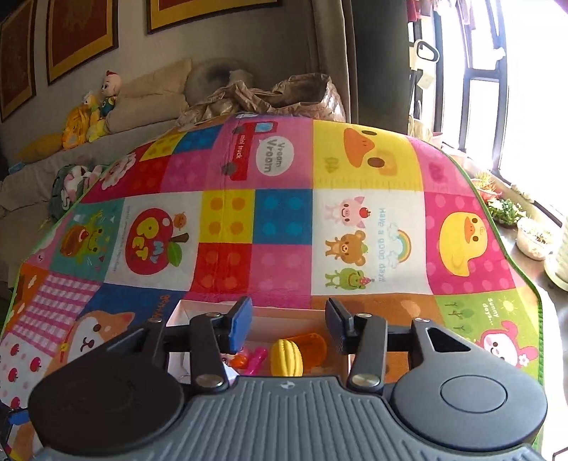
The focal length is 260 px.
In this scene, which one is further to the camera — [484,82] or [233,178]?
[484,82]

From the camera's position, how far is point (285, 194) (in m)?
0.462

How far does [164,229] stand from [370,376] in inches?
19.31

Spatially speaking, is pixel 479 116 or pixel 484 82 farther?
pixel 479 116

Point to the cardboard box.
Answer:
(209, 305)

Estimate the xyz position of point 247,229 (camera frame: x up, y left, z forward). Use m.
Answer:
(0.017, 0.071, 0.458)

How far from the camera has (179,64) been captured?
1.014m

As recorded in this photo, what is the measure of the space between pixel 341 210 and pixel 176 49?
125.9 centimetres

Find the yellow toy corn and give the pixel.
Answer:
[287, 356]

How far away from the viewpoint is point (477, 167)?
2116mm

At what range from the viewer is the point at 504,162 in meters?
1.834

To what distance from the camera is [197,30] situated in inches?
37.48

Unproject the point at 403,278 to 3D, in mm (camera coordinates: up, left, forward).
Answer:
(-66, -198, 419)

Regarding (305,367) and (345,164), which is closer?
(305,367)

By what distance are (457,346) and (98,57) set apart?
1.866 m

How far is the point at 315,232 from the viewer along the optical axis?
1.466 ft

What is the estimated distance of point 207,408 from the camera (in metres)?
0.046

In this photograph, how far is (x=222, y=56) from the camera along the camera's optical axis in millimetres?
1024

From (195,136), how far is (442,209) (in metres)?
0.542
